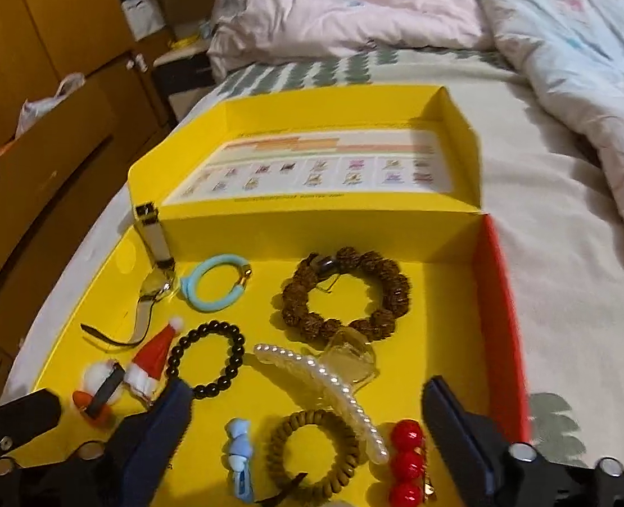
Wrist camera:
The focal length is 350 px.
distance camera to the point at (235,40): 77cm
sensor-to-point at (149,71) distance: 134cm
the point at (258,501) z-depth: 16cm
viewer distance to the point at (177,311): 29cm
